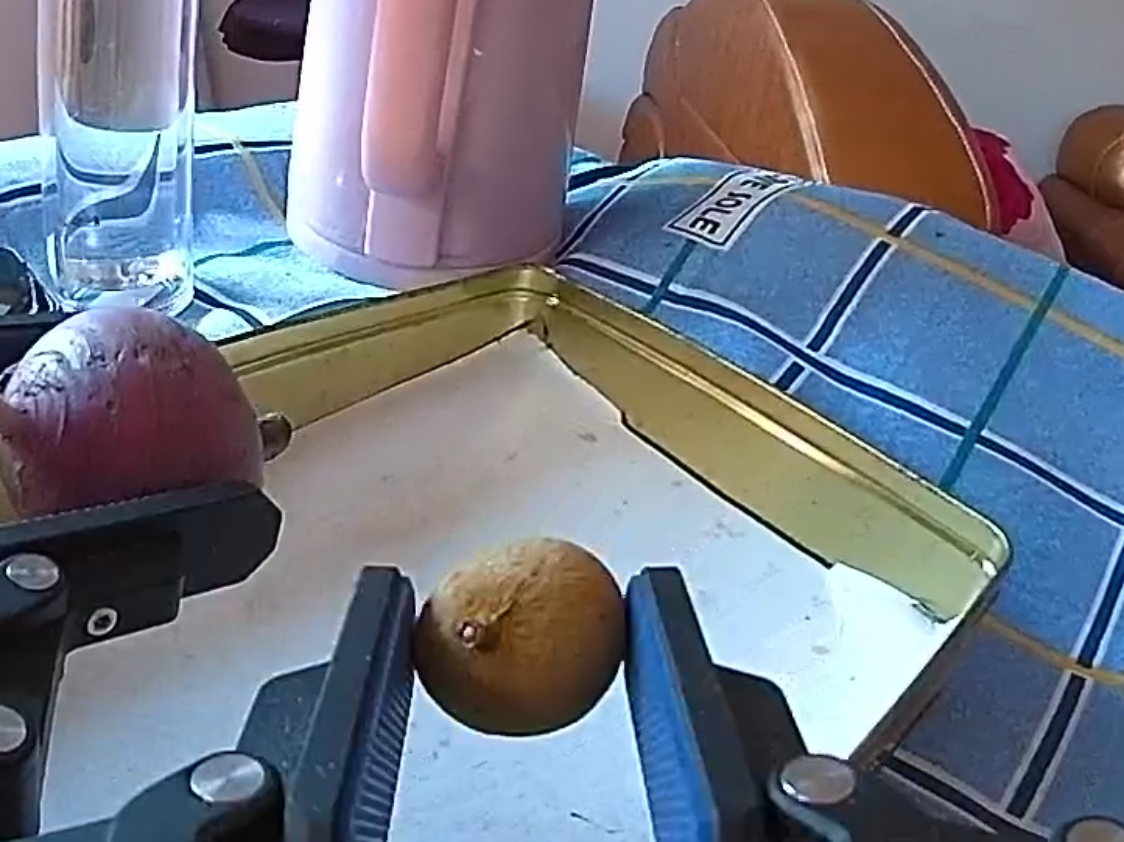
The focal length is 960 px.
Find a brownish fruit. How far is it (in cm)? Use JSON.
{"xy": [520, 634], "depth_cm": 10.9}
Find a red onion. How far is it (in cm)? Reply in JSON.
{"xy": [123, 428], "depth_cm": 14.1}
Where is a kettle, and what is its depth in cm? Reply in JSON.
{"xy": [447, 50], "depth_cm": 33.1}
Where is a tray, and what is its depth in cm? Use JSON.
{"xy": [782, 435], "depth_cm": 28.3}
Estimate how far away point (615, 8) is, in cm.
234.9
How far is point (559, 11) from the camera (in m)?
0.393
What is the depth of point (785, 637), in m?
0.253
